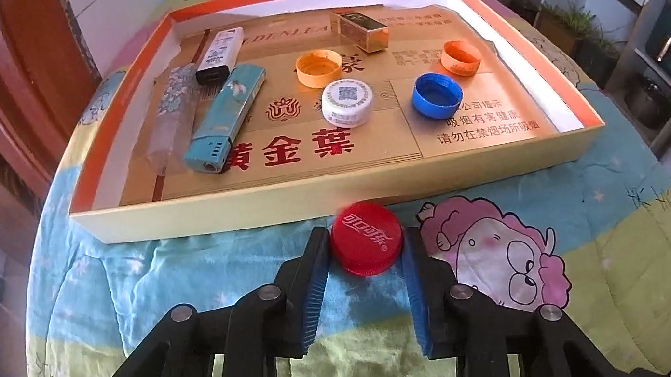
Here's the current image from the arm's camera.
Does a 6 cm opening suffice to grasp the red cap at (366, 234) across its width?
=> yes
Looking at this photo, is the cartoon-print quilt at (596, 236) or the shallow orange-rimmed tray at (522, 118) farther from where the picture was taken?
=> the shallow orange-rimmed tray
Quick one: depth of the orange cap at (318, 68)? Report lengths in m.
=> 0.191 m
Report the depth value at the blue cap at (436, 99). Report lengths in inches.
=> 7.1 in
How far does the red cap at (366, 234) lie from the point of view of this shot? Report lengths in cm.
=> 11.7 cm
